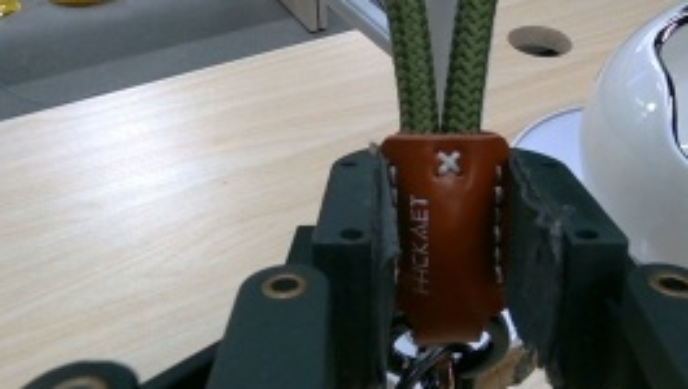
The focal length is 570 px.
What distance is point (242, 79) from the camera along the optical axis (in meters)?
0.388

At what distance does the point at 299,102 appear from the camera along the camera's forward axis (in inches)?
14.37

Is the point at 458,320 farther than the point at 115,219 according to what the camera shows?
No

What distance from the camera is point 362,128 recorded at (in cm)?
34.4

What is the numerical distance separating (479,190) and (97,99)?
1.119ft

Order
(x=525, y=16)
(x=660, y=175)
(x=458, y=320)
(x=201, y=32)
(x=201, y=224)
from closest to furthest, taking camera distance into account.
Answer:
(x=458, y=320) < (x=660, y=175) < (x=201, y=224) < (x=525, y=16) < (x=201, y=32)

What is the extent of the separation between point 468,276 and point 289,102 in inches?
11.44

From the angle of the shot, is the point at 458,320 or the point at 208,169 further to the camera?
the point at 208,169

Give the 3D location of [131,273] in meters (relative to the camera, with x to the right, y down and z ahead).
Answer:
(-0.096, 0.036, 0.271)

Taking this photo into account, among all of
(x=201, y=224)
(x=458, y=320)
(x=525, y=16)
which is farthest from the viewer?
(x=525, y=16)

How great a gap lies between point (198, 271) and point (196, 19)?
1.597 meters

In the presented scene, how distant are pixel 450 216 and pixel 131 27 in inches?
70.56

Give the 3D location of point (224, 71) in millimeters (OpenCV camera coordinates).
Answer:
(-82, -86, 396)

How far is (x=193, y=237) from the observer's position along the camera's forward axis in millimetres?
285

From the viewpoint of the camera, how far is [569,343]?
2.82 inches

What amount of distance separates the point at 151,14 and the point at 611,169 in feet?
5.815

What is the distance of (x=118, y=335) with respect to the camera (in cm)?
24.8

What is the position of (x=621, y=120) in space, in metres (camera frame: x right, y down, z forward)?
(0.102, -0.027, 0.197)

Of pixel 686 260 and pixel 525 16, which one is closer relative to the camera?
pixel 686 260

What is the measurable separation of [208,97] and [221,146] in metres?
0.054

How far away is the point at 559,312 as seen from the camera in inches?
2.77

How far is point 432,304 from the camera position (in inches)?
3.58

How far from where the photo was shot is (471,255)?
0.089m
